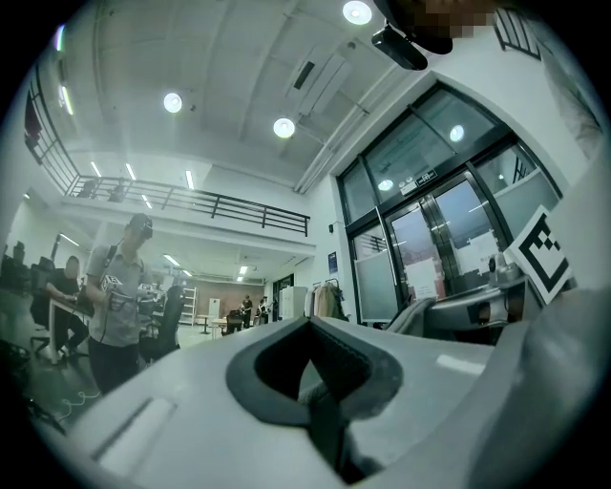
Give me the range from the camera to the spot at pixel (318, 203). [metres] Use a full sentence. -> The depth of the spot at pixel (318, 203) is 3.934 m.
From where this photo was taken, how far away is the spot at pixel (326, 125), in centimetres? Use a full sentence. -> In camera coordinates, the spot at pixel (326, 125) has a depth of 326.4 cm.
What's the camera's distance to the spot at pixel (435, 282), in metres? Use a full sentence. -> Measured from the camera, the spot at pixel (435, 282) is 1.491 m away.
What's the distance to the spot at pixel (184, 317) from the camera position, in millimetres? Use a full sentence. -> From where the picture was taken, the spot at pixel (184, 317) is about 4669 mm away.
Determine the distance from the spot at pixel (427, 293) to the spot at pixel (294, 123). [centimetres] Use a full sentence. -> The Euclidean distance from the spot at pixel (427, 293) to the spot at pixel (294, 123) measures 436.0 cm.
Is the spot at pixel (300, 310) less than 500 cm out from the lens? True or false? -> true
